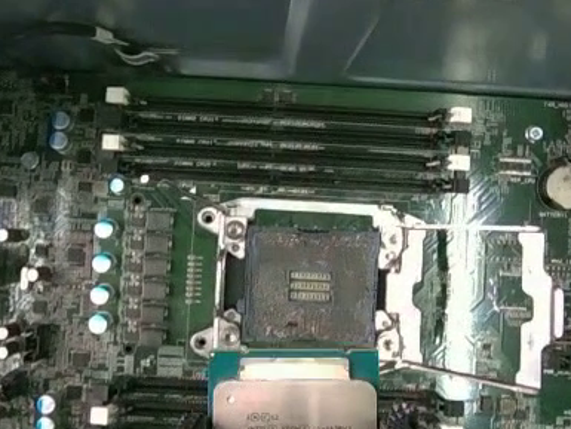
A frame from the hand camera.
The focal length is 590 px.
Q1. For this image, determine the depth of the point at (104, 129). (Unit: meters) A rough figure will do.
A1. approx. 0.25 meters

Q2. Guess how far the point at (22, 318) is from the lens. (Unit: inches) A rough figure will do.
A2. approx. 10 inches

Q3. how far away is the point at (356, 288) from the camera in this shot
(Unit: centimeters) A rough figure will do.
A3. approx. 26 centimeters

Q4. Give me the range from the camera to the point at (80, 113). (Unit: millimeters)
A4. approx. 261 millimeters

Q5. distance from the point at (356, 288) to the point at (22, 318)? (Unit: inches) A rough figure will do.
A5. approx. 6 inches

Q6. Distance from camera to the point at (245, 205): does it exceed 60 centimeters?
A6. nope

